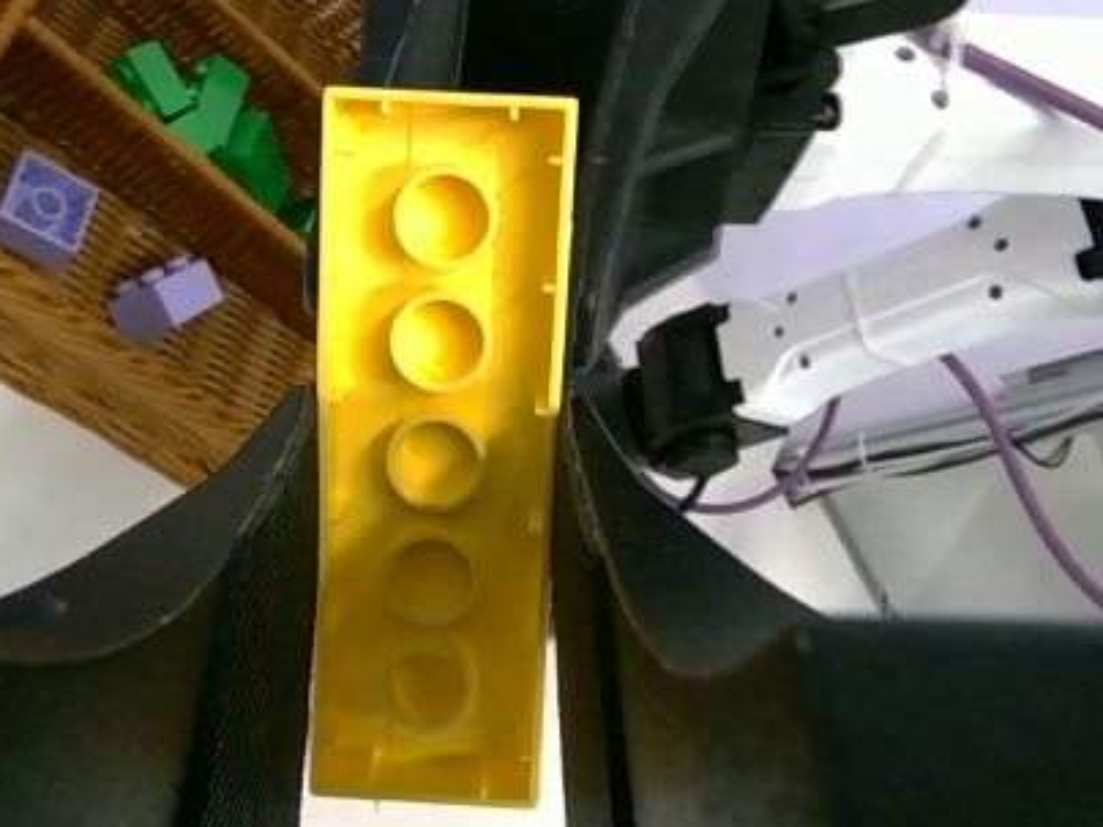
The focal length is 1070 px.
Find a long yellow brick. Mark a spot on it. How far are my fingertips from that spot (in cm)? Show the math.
Where the fingertips would meet: at (445, 409), depth: about 14.9 cm
Long yellow brick: at (432, 304), depth: about 13.8 cm
Forward = object depth - fingertip depth = 13.8 - 14.9 = -1.1 cm
Right of the fingertips: about -0.1 cm
Down from the fingertips: about -1.5 cm
Total distance = sqrt(forward^2 + right^2 + down^2) = sqrt((-1.1)^2 + (-0.1)^2 + (-1.5)^2) = 1.9 cm
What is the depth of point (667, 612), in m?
0.077
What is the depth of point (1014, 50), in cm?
35.8
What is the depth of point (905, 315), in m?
0.511
